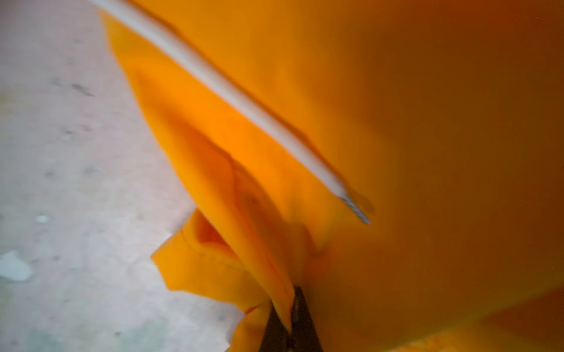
I'd like the distance from the camera to the spot at pixel column 140, row 98.
(A) 0.123 metres (B) 0.057 metres (C) 0.084 metres (D) 0.039 metres
Answer:
(C)
Give me the range from the camera to the spot at pixel column 197, row 158.
(A) 0.086 metres (B) 0.049 metres (C) 0.153 metres (D) 0.271 metres
Answer:
(A)
What's the z-distance of the spot at pixel column 192, row 89 from the camera?
(A) 0.048 metres (B) 0.235 metres (C) 0.138 metres (D) 0.082 metres
Answer:
(D)
I'm checking: the spot at pixel column 151, row 189 further than 0.07 metres from the camera?
(A) No (B) Yes
Answer:
(B)
What's the z-distance of the spot at pixel column 194, row 110 from the camera?
(A) 0.058 metres (B) 0.122 metres (C) 0.084 metres
Answer:
(C)
